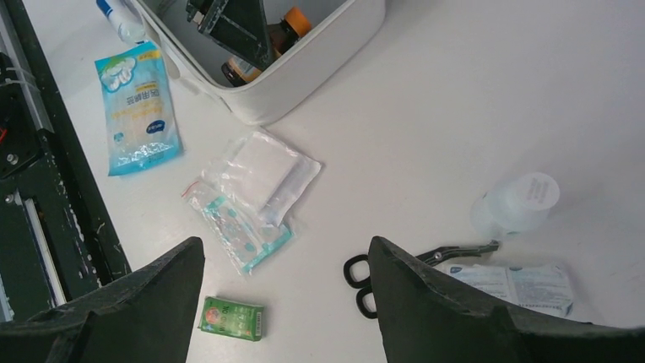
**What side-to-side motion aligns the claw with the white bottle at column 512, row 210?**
169 millimetres right

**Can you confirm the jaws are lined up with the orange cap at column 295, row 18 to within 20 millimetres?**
Nope

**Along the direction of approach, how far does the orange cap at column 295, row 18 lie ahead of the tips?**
About 296 millimetres

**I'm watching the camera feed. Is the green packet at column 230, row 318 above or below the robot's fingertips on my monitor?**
Below

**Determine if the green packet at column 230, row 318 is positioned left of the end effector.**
Yep

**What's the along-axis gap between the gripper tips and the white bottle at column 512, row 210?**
About 84 millimetres

